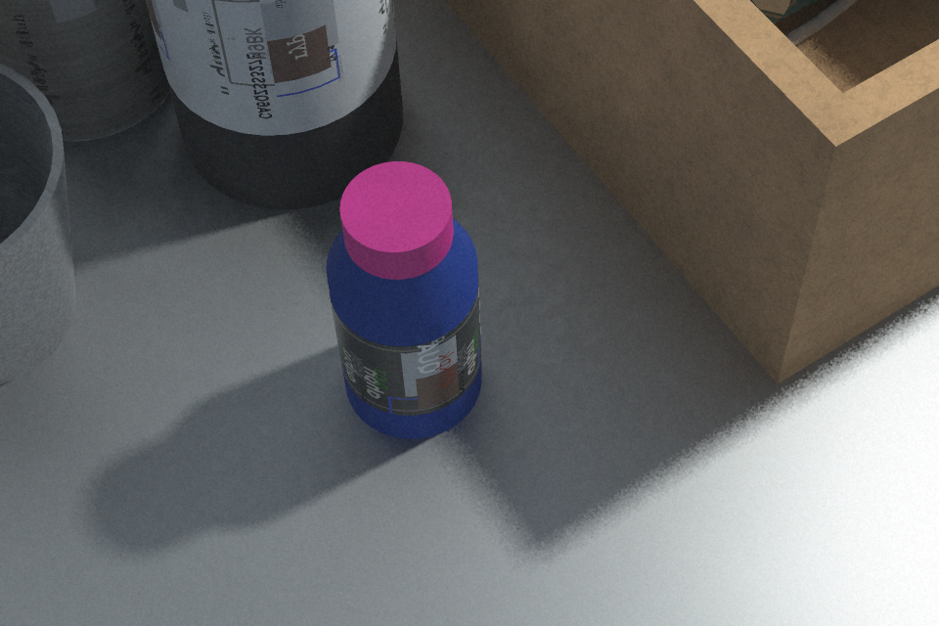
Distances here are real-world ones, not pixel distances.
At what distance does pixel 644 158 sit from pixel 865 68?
10.7cm

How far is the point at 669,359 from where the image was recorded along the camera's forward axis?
552 millimetres

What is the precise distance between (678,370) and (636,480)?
0.041 metres

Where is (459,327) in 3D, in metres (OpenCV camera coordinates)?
(-0.003, 0.004, 0.498)

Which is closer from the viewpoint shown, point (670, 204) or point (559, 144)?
point (670, 204)

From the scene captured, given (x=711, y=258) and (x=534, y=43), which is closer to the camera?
(x=711, y=258)

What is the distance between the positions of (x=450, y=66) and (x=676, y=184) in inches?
4.54

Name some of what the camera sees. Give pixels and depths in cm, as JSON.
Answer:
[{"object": "bottle", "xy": [405, 302], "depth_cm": 48.1}]

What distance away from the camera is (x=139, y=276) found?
0.574m

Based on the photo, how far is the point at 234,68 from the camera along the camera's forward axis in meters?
0.527

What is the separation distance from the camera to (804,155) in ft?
1.513

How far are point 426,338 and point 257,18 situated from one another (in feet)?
0.345

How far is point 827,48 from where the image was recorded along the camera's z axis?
614 millimetres

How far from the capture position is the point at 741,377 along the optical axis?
548mm

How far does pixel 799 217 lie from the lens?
1.576 feet

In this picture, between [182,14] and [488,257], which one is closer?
[182,14]

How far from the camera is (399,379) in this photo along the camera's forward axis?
0.509 meters

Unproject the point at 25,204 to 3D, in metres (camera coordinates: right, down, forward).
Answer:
(-0.142, -0.034, 0.564)
